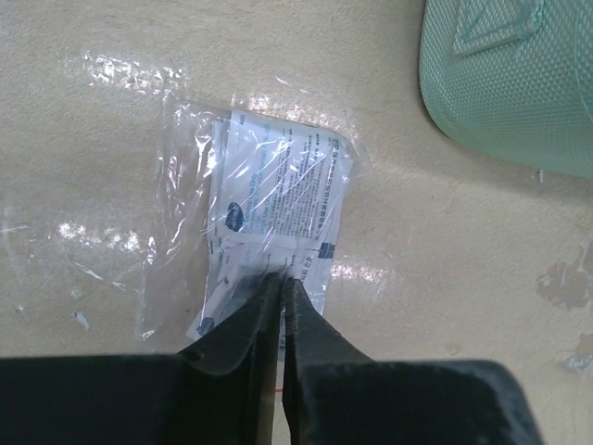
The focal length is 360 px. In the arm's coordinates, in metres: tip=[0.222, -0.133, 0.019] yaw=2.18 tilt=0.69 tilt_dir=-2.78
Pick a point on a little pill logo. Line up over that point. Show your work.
Little pill logo: at (235, 217)
Going straight down, the gripper lands at: (279, 278)
Gap right in the picture ≈ -0.018 m
Gap up in the picture ≈ 0.028 m
Picture right, in the arm's axes = (cos(yaw), sin(yaw)) = (cos(2.18), sin(2.18)) = (-0.572, 0.820)
Picture up, in the arm's axes = (-sin(yaw), cos(yaw)) = (-0.820, -0.572)
Move = gap right * picture right + gap up * picture up = -0.018 * (-0.572, 0.820) + 0.028 * (-0.820, -0.572) = (-0.013, -0.031) m
Target = tip + move = (0.222, -0.133) + (-0.013, -0.031) = (0.209, -0.164) m
Length of the move = sqrt((-0.013)^2 + (-0.031)^2) = 0.034 m
Lined up already (within 0.02 m)? 0.034 >= 0.02, so no
